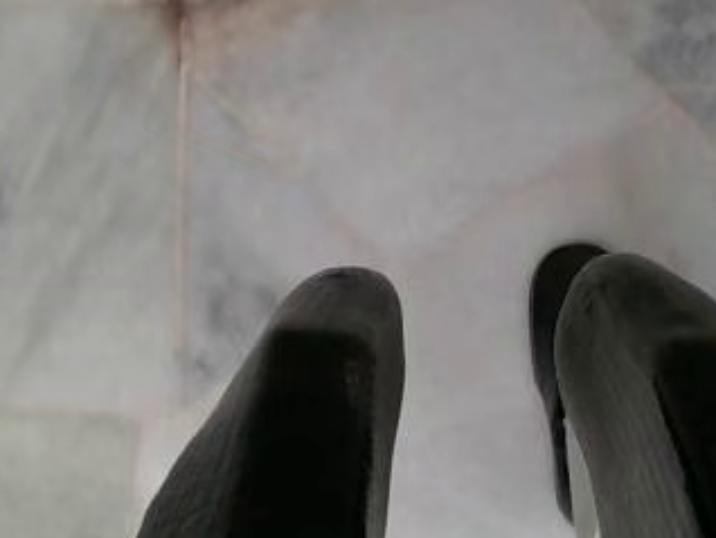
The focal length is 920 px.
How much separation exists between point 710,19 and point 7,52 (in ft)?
1.840

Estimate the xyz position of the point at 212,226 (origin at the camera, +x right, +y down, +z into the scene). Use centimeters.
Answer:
(-11.3, -3.3, 72.5)

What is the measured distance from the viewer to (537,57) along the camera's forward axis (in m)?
0.666

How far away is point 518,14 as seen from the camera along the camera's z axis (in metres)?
0.669

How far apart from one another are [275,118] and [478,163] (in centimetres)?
16.2

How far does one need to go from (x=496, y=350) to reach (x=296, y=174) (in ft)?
0.667

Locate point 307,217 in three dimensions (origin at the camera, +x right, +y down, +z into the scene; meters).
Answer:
(-0.038, -0.040, 0.707)

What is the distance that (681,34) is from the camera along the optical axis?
0.642m

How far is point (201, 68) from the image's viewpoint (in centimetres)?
72.7

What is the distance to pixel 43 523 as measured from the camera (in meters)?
0.766

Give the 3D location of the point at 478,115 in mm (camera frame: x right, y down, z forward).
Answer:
(90, -114, 675)

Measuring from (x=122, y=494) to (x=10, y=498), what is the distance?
10.1cm

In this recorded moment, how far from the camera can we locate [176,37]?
0.733 m

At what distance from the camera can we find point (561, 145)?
2.170ft

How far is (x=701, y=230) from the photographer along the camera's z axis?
0.640 meters

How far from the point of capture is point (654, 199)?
64.7 cm

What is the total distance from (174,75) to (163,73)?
1.0 cm

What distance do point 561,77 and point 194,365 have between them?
35.8cm
